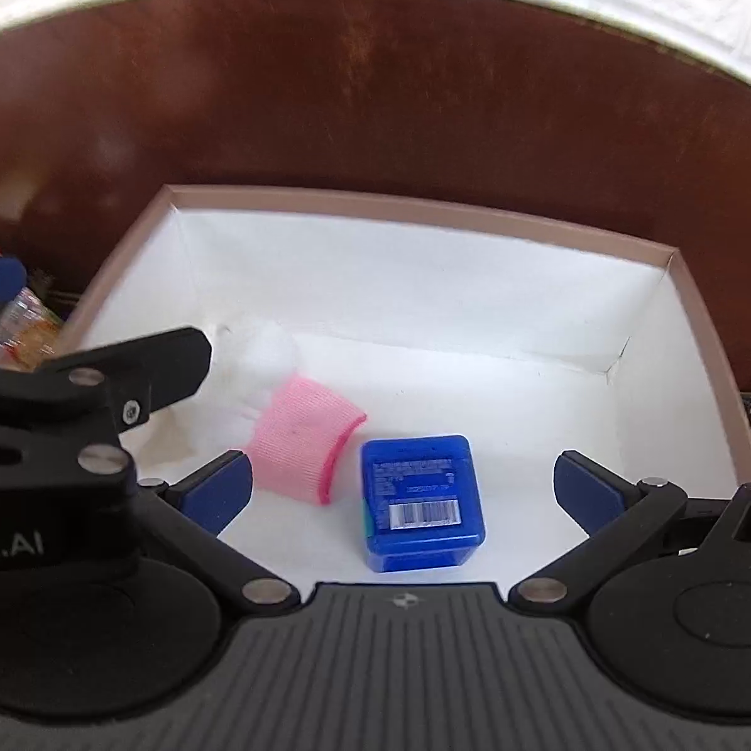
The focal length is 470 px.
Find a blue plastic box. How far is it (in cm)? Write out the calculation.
Location: (422, 497)
Edge pixels: (365, 506), (479, 500)
Apparent span = √((479 - 365)² + (506 - 500)²) = 114 px
Actual span ≈ 5.2 cm
Depth = focal length · actual span / apparent span = 470 · 5.2 / 114 = 21.4 cm
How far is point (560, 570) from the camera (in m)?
0.062
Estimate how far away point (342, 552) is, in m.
0.235
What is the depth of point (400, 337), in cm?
32.7
